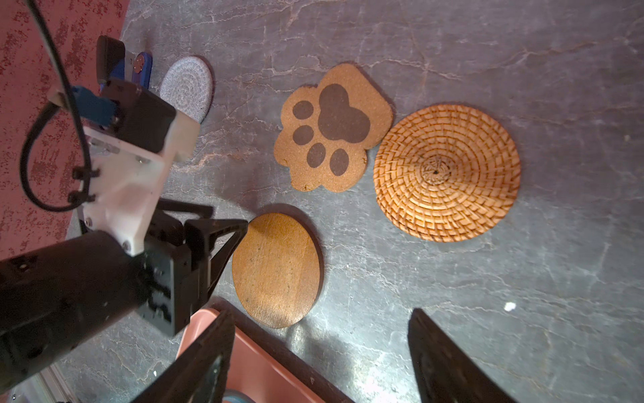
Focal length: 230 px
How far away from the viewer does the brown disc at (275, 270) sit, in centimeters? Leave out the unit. 24
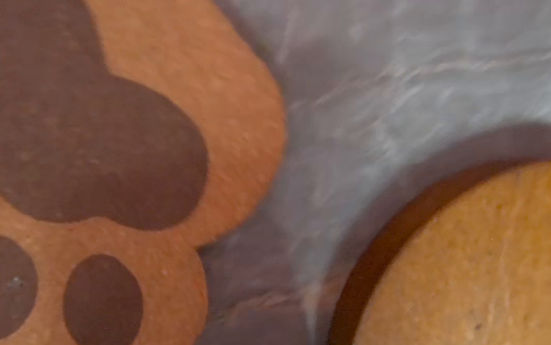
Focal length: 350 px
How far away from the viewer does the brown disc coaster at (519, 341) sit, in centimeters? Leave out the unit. 11
